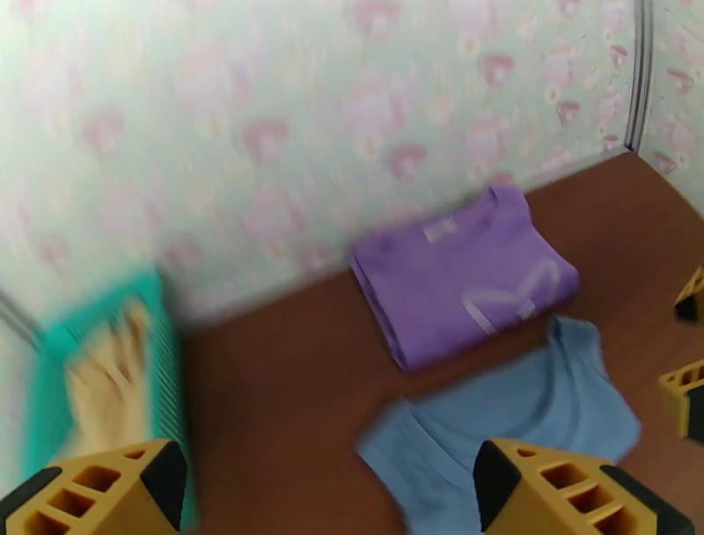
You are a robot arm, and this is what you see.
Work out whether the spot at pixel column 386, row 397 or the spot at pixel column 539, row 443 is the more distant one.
The spot at pixel column 386, row 397

